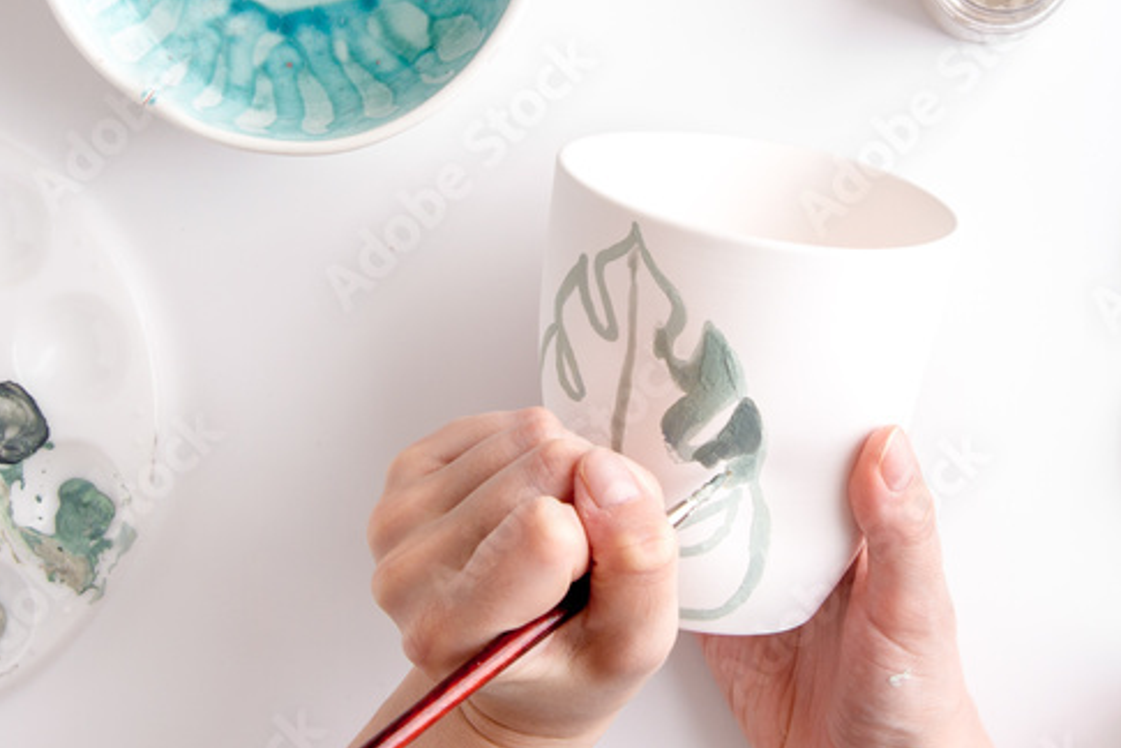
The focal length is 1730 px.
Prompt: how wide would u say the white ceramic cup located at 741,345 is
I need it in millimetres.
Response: 101 millimetres.

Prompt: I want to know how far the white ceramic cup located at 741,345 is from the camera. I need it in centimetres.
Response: 33.7 centimetres.

